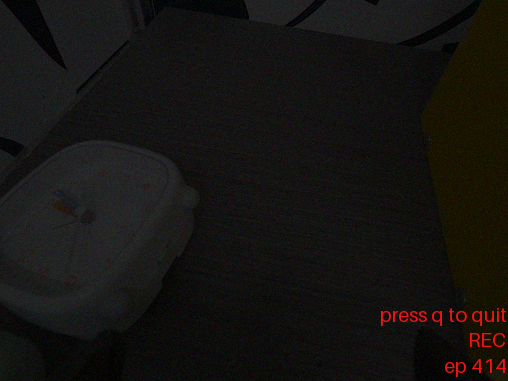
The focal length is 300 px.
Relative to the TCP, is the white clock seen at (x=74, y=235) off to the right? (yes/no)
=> No.
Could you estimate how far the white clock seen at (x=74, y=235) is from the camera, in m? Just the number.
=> 0.144
